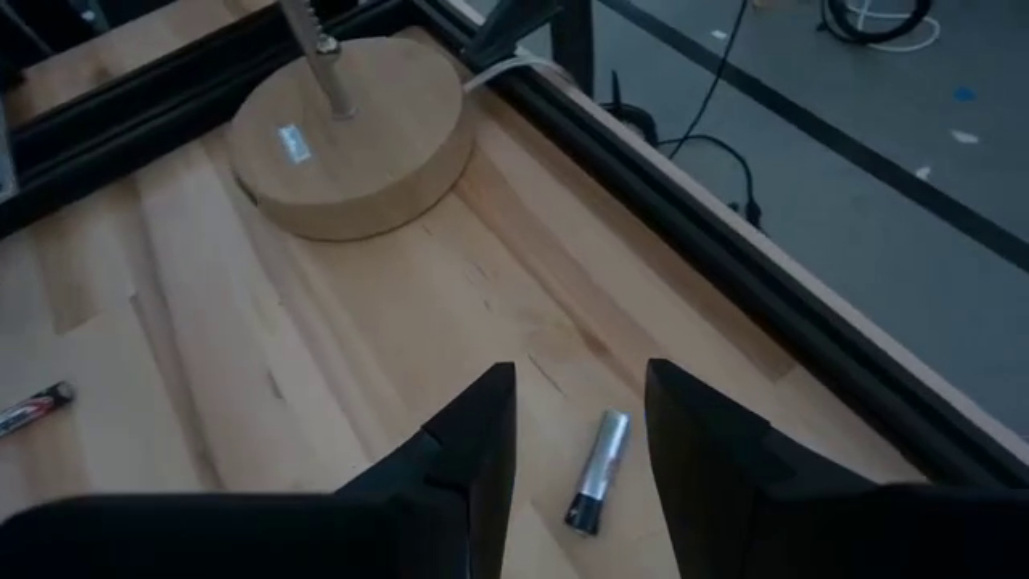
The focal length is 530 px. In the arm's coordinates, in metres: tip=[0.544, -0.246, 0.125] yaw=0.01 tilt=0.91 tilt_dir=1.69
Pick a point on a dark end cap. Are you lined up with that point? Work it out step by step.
Dark end cap: at (584, 512)
Going straight down, the gripper lands at: (586, 488)
Offset right in the picture ~ -0.002 m
Offset up in the picture ~ -0.009 m
Picture right, in the arm's axes = (cos(yaw), sin(yaw)) = (cos(0.01), sin(0.01)) = (1.000, 0.010)
Picture up, in the arm's axes = (-sin(yaw), cos(yaw)) = (-0.010, 1.000)
Move = offset right * picture right + offset up * picture up = -0.002 * (1.000, 0.010) + (-0.009) * (-0.010, 1.000) = (-0.002, -0.009) m
New position = tip + move = (0.544, -0.246) + (-0.002, -0.009) = (0.542, -0.255) m
Distance to move = sqrt((-0.002)**2 + (-0.009)**2) = 0.009 m
Lined up (within 0.02 m)? 0.009 < 0.02, so yes
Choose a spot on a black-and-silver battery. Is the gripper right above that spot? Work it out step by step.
Black-and-silver battery: at (613, 435)
Going straight down, the gripper lands at: (586, 488)
Offset right in the picture ~ 0.012 m
Offset up in the picture ~ 0.021 m
Picture right, in the arm's axes = (cos(yaw), sin(yaw)) = (cos(0.01), sin(0.01)) = (1.000, 0.010)
Picture up, in the arm's axes = (-sin(yaw), cos(yaw)) = (-0.010, 1.000)
Move = offset right * picture right + offset up * picture up = 0.012 * (1.000, 0.010) + 0.021 * (-0.010, 1.000) = (0.012, 0.021) m
New position = tip + move = (0.544, -0.246) + (0.012, 0.021) = (0.556, -0.225) m
Distance to move = sqrt(0.012**2 + 0.021**2) = 0.024 m
Lined up (within 0.02 m)? 0.024 >= 0.02, so no
